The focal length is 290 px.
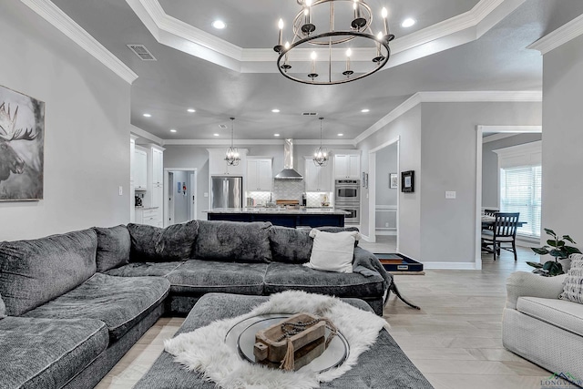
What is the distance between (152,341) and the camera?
91.2 inches

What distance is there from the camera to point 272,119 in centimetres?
638

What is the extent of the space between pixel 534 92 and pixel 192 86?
17.5 ft

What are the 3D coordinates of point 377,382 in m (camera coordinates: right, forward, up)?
(0.35, 1.18, -0.76)

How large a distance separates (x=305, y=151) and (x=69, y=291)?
23.0ft

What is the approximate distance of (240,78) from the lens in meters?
4.08

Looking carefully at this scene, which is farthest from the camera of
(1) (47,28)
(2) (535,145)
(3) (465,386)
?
(2) (535,145)

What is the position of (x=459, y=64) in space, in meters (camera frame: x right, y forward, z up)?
(2.11, 3.64, 1.63)

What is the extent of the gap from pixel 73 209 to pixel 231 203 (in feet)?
16.8

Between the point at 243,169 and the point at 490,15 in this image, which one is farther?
the point at 243,169

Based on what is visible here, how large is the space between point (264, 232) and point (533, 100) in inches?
189

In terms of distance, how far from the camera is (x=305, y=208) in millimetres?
6758

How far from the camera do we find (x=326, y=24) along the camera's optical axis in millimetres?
3162

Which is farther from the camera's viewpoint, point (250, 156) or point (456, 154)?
point (250, 156)

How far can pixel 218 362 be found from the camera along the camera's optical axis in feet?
4.09

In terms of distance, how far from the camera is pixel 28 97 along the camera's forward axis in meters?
2.47

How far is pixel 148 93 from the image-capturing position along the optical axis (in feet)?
15.6

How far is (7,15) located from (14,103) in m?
0.67

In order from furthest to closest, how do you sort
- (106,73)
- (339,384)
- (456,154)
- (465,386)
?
(456,154)
(106,73)
(465,386)
(339,384)

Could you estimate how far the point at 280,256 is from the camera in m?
3.20

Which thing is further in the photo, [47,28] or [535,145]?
[535,145]

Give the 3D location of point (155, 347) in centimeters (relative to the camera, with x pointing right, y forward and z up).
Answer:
(-104, 222, -117)

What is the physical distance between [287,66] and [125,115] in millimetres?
2974
